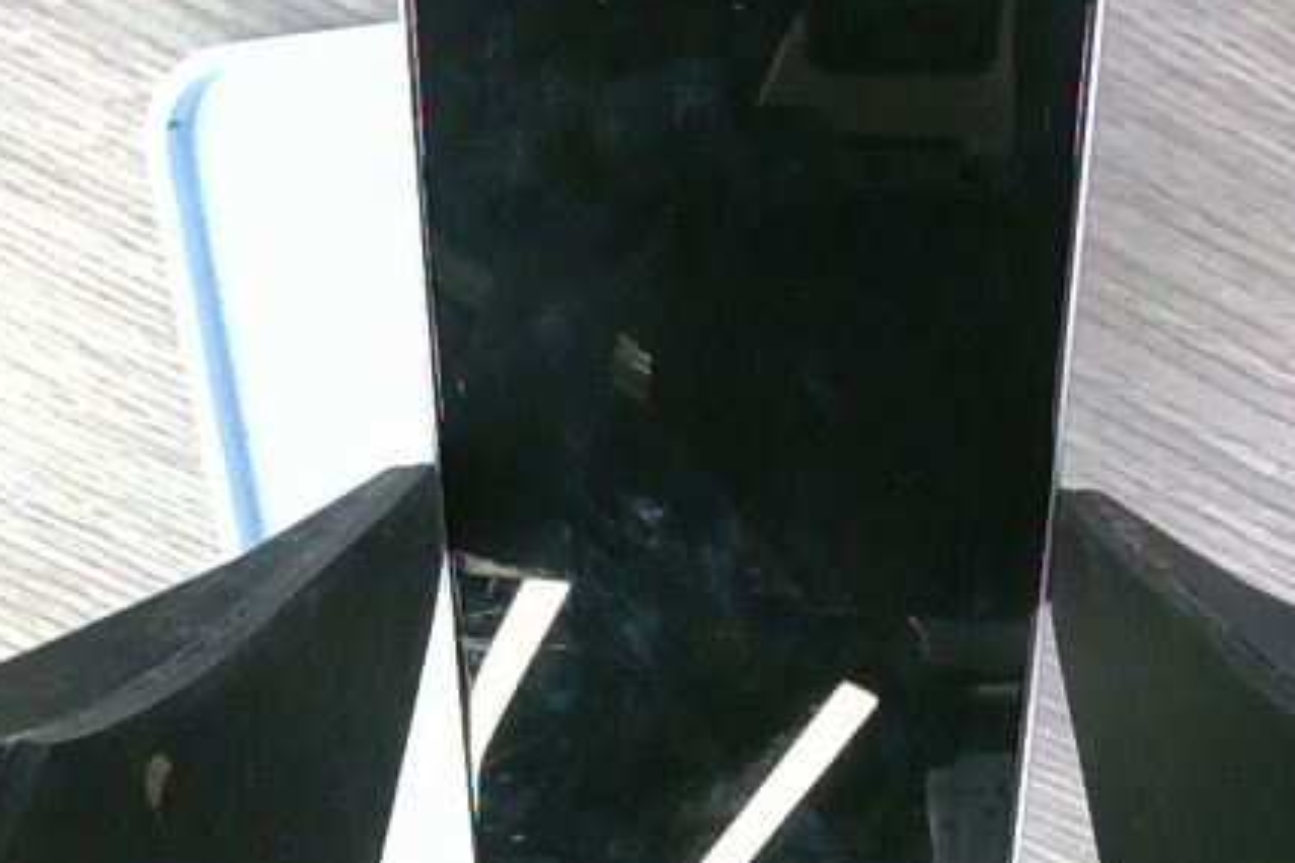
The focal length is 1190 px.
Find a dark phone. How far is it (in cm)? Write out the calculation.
Pixel: (755, 68)
Opposite edges: (439, 411), (1056, 411)
Apparent size = 1056 - 439 = 617 px
Real size ≈ 7.2 cm
Depth = focal length * real size / apparent size = 1190 * 7.2 / 617 = 13.9 cm
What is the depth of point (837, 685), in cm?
14.8
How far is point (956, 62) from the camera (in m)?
0.127
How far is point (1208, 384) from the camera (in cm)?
19.6
